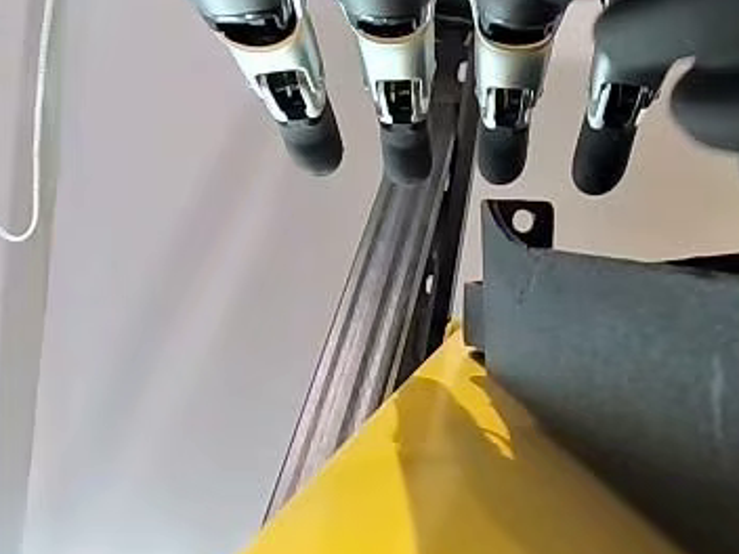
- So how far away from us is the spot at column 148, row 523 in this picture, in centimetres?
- The spot at column 148, row 523 sits about 85.8 centimetres away.
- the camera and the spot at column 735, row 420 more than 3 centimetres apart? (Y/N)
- Y
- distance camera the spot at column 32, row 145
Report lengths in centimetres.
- The depth is 84.0 centimetres.
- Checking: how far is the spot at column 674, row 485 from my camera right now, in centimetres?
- Depth: 7.3 centimetres.
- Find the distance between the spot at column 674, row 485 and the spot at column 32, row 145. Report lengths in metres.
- It comes to 0.894 metres.
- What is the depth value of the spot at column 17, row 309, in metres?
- I'd estimate 0.864 metres.
